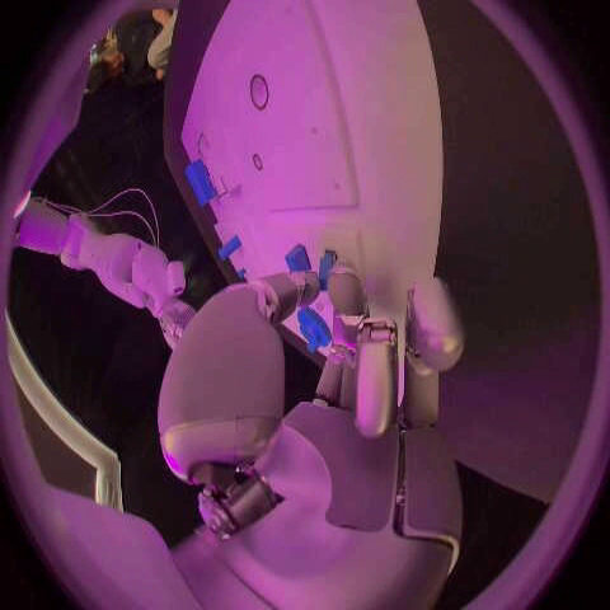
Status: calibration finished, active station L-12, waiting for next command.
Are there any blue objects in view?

Yes, there are.

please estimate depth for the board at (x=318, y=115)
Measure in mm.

77 mm, roughly.

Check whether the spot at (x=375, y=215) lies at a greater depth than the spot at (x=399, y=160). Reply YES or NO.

YES.

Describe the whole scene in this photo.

A jointed robot hand fills the lower part of a round, fisheye-style view, reaching toward a pale surface with several small blue pieces on it. Another robot arm is visible on the left, against a dark background. Purple light tints much of the scene.

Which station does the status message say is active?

The active station is L-12.

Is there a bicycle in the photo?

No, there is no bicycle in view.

